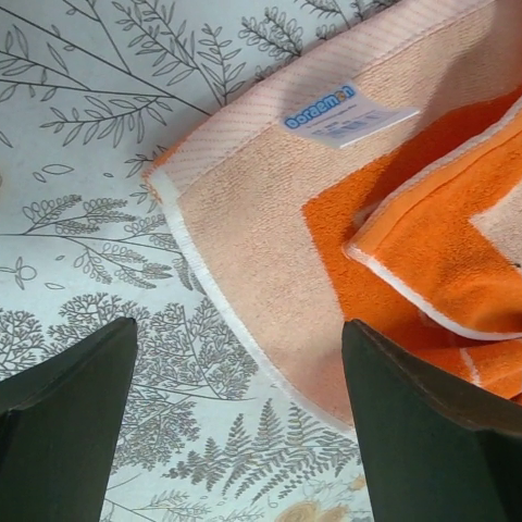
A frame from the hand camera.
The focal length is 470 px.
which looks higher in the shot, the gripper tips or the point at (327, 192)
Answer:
The point at (327, 192)
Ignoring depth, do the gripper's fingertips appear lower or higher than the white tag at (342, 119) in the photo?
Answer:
Lower
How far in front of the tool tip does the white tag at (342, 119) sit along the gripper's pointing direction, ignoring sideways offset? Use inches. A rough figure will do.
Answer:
About 3 in
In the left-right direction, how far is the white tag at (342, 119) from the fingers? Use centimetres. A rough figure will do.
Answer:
4 cm right
